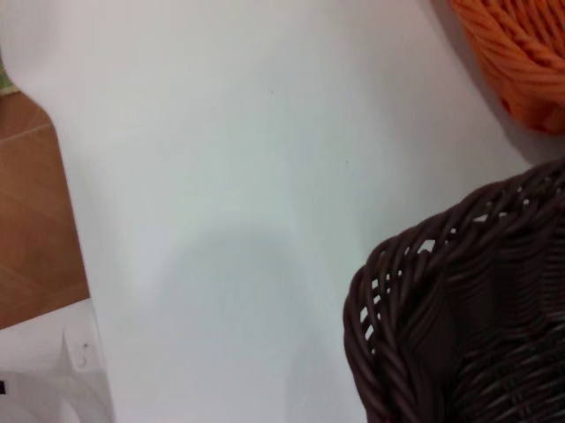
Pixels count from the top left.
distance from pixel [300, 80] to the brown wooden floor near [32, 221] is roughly 93.3 cm
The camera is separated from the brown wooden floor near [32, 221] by 107.9 cm.
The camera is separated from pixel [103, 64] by 33.7 cm.
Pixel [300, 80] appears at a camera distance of 31.0 cm.
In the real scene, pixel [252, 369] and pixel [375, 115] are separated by 15.1 cm, point to point.
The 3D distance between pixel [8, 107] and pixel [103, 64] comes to 96.9 cm.
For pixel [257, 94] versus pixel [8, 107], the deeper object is pixel [8, 107].
